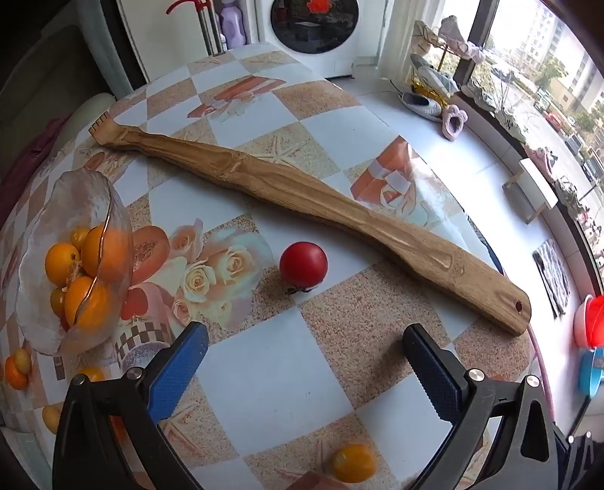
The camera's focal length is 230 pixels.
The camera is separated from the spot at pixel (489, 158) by 92.8 centimeters.
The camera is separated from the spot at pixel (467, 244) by 14.2 centimeters.
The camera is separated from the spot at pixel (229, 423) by 10.5 centimeters.
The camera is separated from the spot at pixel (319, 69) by 101.7 centimeters.
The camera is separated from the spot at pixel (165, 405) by 6.1 centimeters.
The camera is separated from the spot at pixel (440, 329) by 12.3 centimeters.
